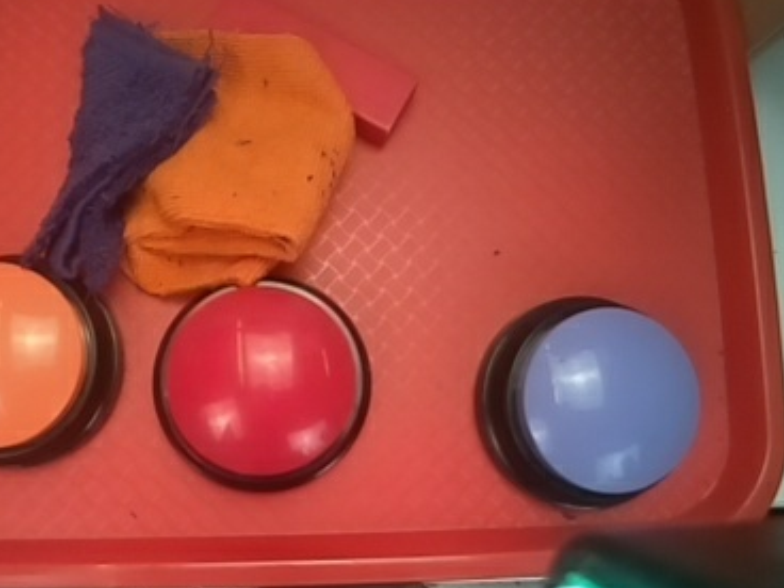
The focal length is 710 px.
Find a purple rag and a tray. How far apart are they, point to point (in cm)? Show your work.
Purple rag: pixel (128, 137), depth ≈ 25.9 cm
Tray: pixel (644, 124), depth ≈ 30.3 cm
Gap in the image plane ≈ 21.8 cm
Depth gap = 30.3 − 25.9 = 4.4 cm
Total distance = √(gap in the image plane² + depth gap²) = √(21.8² + 4.4²) = 22.2 cm
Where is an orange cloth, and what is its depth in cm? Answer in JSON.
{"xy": [250, 154], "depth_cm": 26.6}
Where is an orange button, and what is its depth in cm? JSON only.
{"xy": [3, 358], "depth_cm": 25.4}
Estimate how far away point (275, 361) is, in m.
0.256
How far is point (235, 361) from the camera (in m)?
0.255
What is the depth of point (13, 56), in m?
0.294
